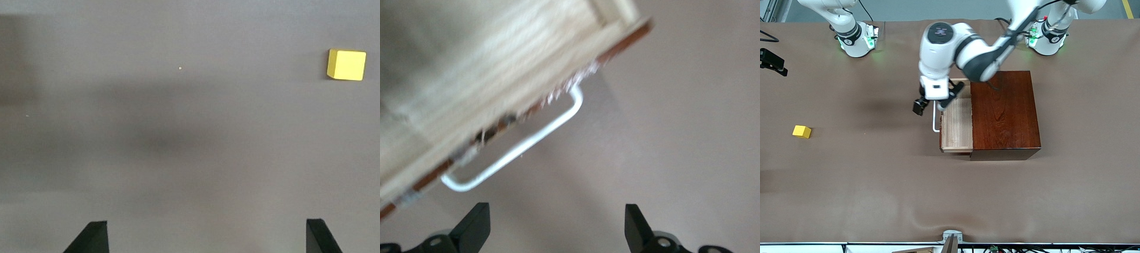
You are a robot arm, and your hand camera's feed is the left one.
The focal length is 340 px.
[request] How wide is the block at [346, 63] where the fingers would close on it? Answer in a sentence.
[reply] Width-wise, the block at [346, 63] comes in at 6.3 cm.
